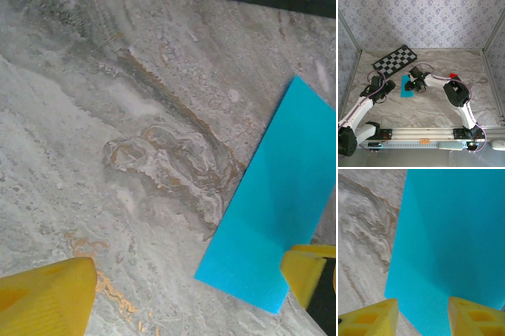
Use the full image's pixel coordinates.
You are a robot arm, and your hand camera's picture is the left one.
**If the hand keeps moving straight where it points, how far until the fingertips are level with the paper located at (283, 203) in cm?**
14.1 cm

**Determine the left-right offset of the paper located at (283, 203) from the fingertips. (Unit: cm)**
6.3 cm right

